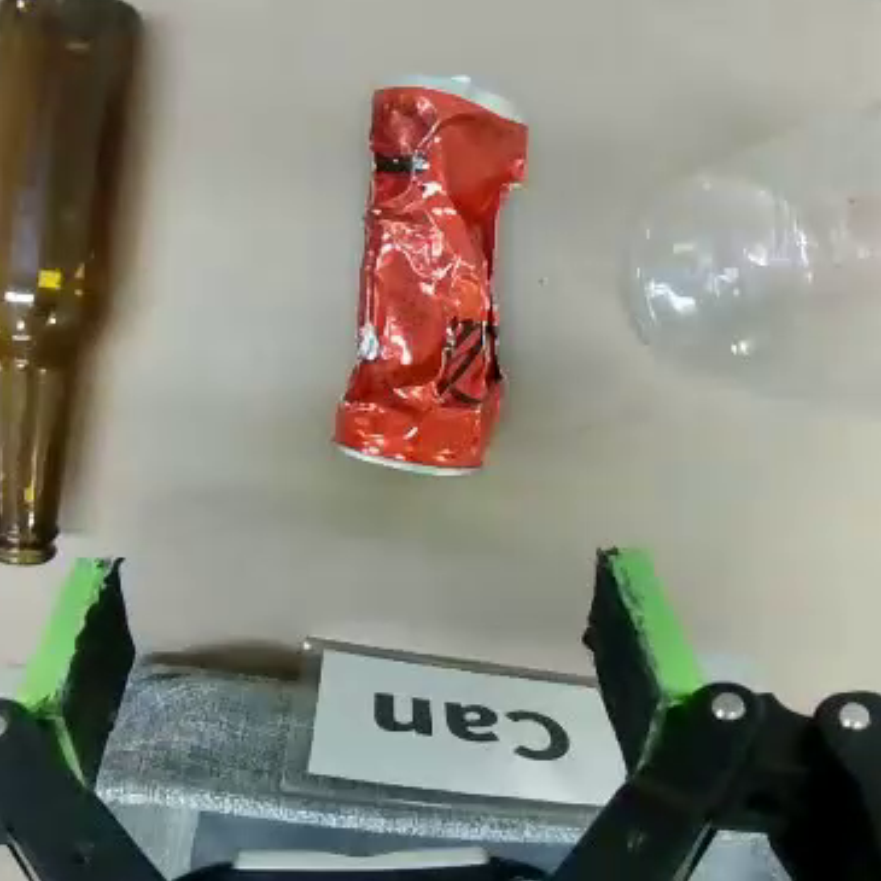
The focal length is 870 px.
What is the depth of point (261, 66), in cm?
31.2
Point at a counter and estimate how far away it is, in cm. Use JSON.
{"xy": [247, 39], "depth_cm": 31.2}
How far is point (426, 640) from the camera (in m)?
0.321
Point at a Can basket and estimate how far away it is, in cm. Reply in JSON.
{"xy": [203, 722], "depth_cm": 27.0}
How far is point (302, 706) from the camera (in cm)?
28.4
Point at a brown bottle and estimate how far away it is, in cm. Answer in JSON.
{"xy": [44, 247], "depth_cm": 27.0}
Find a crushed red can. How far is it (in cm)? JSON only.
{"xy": [423, 276], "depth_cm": 27.8}
